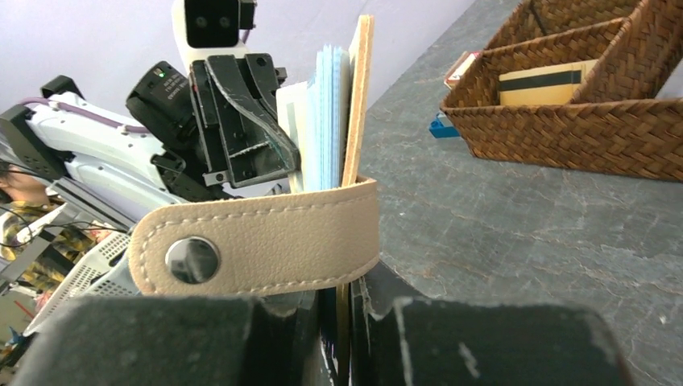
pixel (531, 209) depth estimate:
0.315 meters
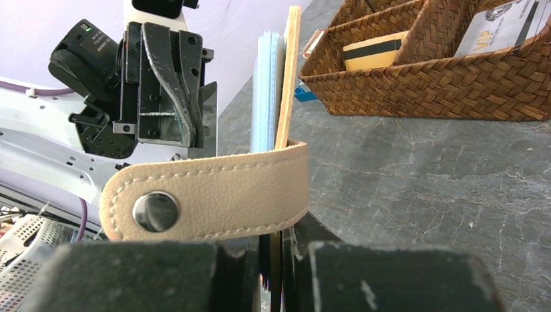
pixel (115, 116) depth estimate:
0.336 meters
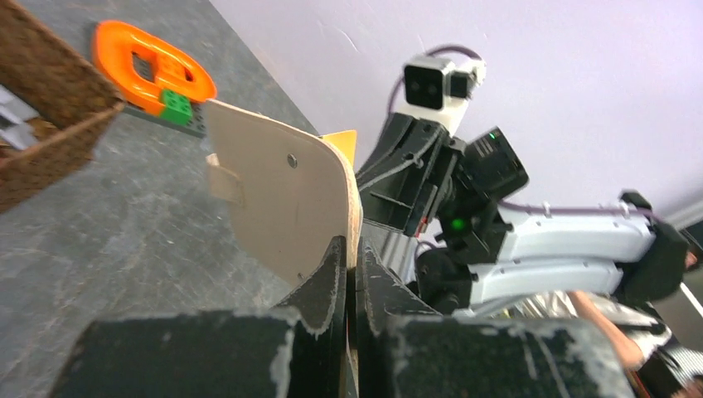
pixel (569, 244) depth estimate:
0.427 meters
